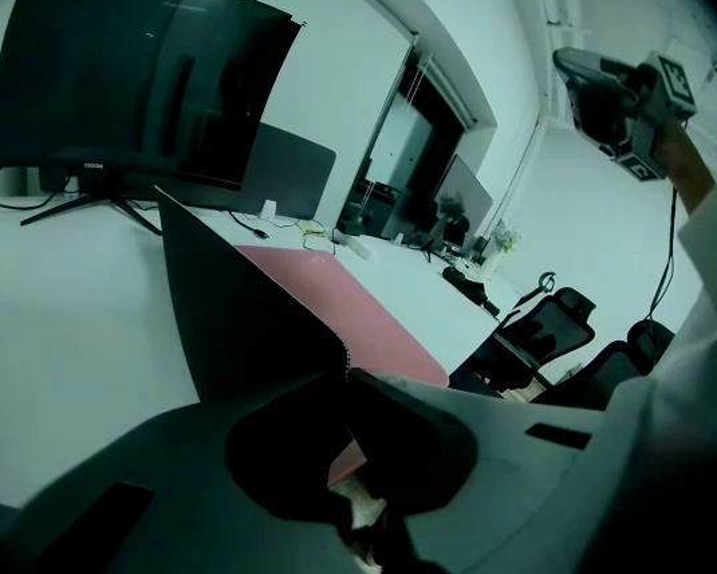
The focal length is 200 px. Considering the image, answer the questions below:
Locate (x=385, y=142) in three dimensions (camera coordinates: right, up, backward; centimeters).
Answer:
(16.9, 82.8, -100.3)

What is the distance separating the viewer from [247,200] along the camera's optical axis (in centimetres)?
48.6

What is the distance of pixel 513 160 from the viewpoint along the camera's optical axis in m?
1.630

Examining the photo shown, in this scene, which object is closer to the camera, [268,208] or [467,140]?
[268,208]

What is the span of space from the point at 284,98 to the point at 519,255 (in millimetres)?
2841

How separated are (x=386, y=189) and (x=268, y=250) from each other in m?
1.061

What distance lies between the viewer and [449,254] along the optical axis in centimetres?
142.7

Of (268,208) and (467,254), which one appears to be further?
(467,254)

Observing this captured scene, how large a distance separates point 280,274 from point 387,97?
97.1 centimetres

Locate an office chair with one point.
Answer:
(543, 326)

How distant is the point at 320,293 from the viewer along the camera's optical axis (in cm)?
36.3

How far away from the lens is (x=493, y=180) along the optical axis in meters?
1.548

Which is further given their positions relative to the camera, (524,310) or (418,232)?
(524,310)

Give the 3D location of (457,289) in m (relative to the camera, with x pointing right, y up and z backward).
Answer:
(0.406, -0.011, -0.792)

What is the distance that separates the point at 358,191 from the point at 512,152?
1771 millimetres

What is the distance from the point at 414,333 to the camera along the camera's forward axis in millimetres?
390

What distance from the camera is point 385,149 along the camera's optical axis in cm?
103.1

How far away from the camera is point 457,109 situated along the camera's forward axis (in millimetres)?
1035
